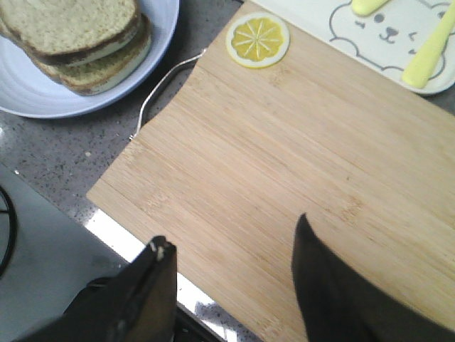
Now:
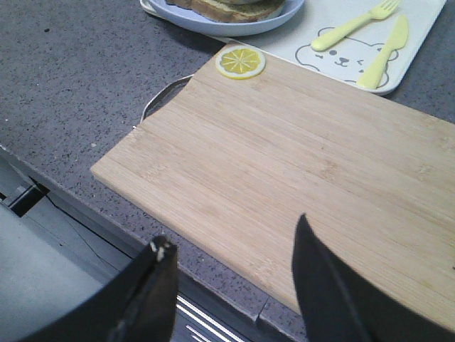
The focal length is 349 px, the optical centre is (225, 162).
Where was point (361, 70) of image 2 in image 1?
[412, 51]
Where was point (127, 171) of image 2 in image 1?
[126, 201]
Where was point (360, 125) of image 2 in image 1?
[398, 145]
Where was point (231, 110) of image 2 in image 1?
[243, 117]
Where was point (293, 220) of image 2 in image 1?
hidden
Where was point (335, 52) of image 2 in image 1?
[383, 17]
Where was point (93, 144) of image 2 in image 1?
[87, 153]
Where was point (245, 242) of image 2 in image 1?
[252, 297]
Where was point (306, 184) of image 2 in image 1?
[324, 228]
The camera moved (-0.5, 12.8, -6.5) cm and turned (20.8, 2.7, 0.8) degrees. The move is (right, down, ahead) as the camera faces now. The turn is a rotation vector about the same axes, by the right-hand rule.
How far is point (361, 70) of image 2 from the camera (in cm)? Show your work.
Same point in image 1: (412, 51)
Lens distortion: small
With the camera's turn undone = (412, 51) rotated by (-20.8, -2.7, -0.8) degrees = (383, 180)
Disparity in y = 180 − 70 = 110 px
Pixels from centre = 180 − 162 = 18 px
Depth = (focal length × move down − pixels from centre × move ahead) ÷ disparity = (349 × 12.8 − 18 × (-6.5)) ÷ 110 = (4467.2 − (-117)) ÷ 110 = 4584.2 ÷ 110 = 41.7 cm
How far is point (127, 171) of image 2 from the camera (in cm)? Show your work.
Same point in image 1: (126, 201)
Lens distortion: small
With the camera's turn undone = (126, 201) rotated by (-20.8, -2.7, -0.8) degrees = (96, 345)
Disparity in y = 345 − 171 = 174 px
Pixels from centre = 345 − 162 = 183 px
Depth = (focal length × move down − pixels from centre × move ahead) ÷ disparity = (349 × 12.8 − 183 × (-6.5)) ÷ 174 = (4467.2 − (-1189.5)) ÷ 174 = 5656.7 ÷ 174 = 32.5 cm
